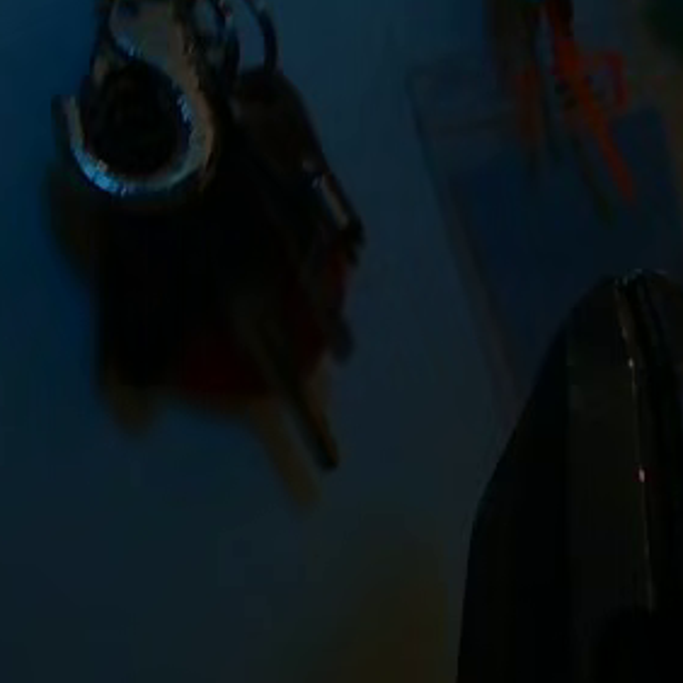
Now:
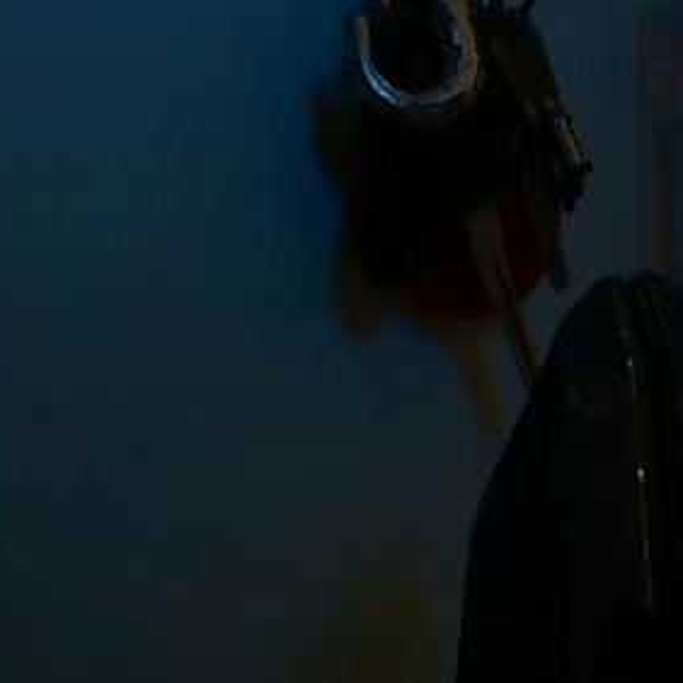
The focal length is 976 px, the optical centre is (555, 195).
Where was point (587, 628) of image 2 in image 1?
on the gripper
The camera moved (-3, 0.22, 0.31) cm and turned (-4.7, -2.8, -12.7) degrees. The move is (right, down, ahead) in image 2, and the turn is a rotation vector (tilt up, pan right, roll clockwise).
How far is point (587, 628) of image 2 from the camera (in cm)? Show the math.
Same point in image 1: it moves with the camera, so can't triangulate
Depth: about 6.7 cm
